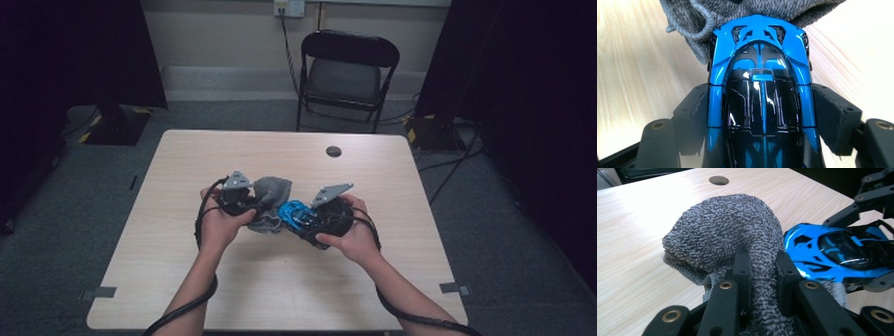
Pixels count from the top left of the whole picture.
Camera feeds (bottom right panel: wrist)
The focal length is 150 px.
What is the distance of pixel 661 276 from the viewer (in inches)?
7.82

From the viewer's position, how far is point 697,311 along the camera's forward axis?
0.214 feet

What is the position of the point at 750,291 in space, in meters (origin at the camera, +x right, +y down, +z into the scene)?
(0.003, 0.020, 0.078)

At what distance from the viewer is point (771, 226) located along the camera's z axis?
10.0 cm

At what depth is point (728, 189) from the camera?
1.163 feet

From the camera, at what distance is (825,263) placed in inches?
4.74

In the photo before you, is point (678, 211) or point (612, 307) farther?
point (678, 211)

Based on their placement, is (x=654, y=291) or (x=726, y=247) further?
(x=654, y=291)

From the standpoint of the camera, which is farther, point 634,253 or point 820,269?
point 634,253

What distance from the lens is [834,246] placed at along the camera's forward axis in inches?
5.21

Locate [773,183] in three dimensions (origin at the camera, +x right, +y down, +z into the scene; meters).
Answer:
(0.076, -0.184, 0.407)

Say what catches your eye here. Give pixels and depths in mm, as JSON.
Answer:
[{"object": "nubbly grey knit sock", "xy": [726, 234], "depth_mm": 95}]

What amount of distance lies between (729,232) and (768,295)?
4.5 cm

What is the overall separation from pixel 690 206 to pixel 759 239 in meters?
0.253

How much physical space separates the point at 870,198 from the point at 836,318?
0.151 metres

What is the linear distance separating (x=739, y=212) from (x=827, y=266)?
8.0cm

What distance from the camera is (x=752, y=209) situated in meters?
0.099

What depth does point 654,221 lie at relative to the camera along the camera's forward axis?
259 mm
